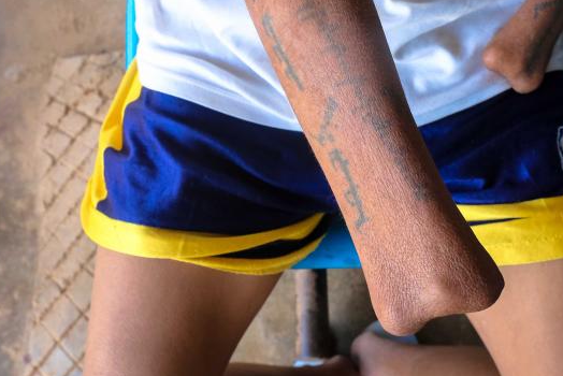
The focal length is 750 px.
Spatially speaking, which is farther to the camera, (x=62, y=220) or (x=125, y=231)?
(x=62, y=220)

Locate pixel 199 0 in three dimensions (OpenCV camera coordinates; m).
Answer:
(-0.08, -0.18, 0.75)

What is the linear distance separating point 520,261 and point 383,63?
36 centimetres

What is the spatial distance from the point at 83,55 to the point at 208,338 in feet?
3.15

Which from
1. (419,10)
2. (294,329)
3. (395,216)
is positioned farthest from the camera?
(294,329)

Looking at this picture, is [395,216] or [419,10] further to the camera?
[419,10]

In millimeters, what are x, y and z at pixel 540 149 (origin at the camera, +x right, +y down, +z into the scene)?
(267, -40, 746)

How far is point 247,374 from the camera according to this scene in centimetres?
103

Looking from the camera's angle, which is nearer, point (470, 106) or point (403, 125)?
point (403, 125)

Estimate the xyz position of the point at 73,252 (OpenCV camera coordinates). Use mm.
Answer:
(-391, 125, 1468)

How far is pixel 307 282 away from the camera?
1.30 metres

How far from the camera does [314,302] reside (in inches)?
51.1

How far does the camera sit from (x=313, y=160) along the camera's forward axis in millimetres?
780

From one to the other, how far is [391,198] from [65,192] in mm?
1173

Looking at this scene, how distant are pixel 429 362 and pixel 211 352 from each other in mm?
409

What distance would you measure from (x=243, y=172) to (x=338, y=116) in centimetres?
33

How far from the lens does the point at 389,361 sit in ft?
3.87

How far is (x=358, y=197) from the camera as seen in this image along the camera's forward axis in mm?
459

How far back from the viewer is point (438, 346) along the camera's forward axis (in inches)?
44.7

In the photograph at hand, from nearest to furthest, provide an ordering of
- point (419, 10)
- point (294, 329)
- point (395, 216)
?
point (395, 216)
point (419, 10)
point (294, 329)

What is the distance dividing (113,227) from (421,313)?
423 mm

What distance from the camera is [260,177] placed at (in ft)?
2.55

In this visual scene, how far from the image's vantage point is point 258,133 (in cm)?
78
